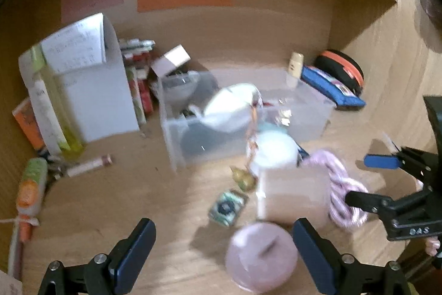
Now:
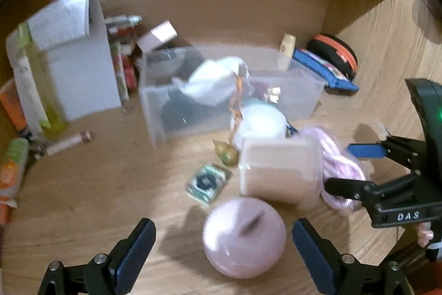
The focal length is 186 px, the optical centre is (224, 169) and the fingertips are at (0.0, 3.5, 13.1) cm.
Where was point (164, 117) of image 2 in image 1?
[184, 145]
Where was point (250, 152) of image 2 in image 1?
[266, 181]
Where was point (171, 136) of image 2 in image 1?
[190, 162]
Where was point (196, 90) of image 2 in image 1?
[214, 121]
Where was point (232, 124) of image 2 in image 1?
[248, 153]
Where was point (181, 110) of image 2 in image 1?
[199, 138]
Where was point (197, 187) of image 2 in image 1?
[218, 212]
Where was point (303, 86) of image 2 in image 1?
[313, 110]
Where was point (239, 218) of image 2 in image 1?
[257, 239]
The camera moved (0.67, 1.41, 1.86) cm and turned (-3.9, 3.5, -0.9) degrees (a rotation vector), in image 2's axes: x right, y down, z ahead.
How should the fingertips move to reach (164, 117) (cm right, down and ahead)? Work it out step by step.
Same point in image 1: (184, 145)
Lens distortion: too large to triangulate
Depth ≈ 19.0 cm
Right of the camera ≈ -6.5 cm
Down from the camera ≈ -5.7 cm
Offset = (right, down, depth) − fingertips = (-6.5, -5.7, 19.0) − (0.0, 3.5, 13.1) = (-6.5, -9.2, 5.9) cm
Between the fingers? no
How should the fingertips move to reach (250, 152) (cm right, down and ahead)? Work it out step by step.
Same point in image 1: (266, 181)
Lens distortion: small
Without the rotation = (266, 181) rotated by (3.9, -3.5, 0.9) degrees = (254, 169)
Disparity in y = 169 − 152 = 17 px
Pixels from centre = 169 − 169 = 0 px
Depth = (focal length × move down − pixels from centre × move ahead) ÷ disparity = (186 × 1.41 − 0 × 1.86) ÷ 17 = (262.26 − 0) ÷ 17 = 262.26 ÷ 17 = 15.4 cm
Right of the camera = (x − centre x) × depth ÷ focal length = (250 − 224) × 15.4 ÷ 186 = 2.2 cm
Down from the camera = (y − centre y) × depth ÷ focal length = (152 − 169) × 15.4 ÷ 186 = -1.4 cm
Offset = (right, down, depth) − fingertips = (2.2, -1.4, 15.4) − (0.0, 3.5, 13.1) = (2.2, -4.9, 2.3) cm
Between the fingers? no
